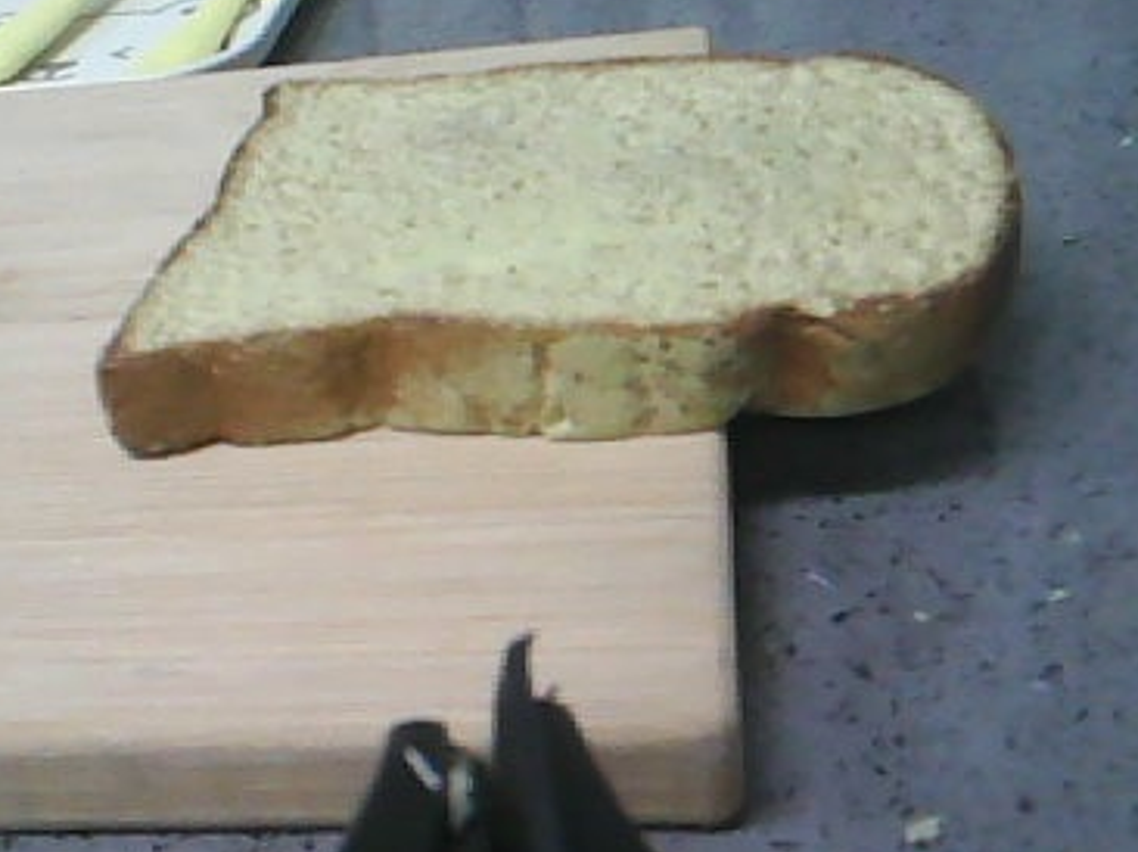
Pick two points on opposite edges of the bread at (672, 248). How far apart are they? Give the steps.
Real size ≈ 14.0 cm
Opposite edges: (162, 268), (1016, 235)
Size in the image = √((1016 − 162)² + (268 − 235)²) = 855 px
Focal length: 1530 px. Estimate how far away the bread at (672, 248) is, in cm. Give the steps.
Distance from the camera = focal length × real size ÷ size in the image = 1530 × 14.0 ÷ 855 = 25.1 cm
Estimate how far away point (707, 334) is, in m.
0.224
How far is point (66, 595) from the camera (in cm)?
21.8
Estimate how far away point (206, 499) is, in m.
0.235
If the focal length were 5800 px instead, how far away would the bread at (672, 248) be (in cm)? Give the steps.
Distance from the camera = focal length × real size ÷ size in the image = 5800 × 14.0 ÷ 855 = 95.0 cm
